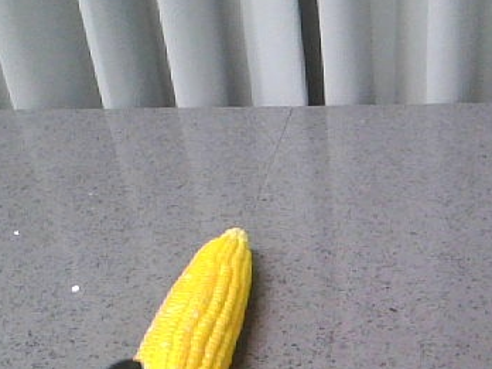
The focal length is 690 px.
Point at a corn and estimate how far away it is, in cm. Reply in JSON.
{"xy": [185, 349], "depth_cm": 37.2}
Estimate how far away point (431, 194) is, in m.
0.595
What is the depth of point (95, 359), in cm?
43.6
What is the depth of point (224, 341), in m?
0.400
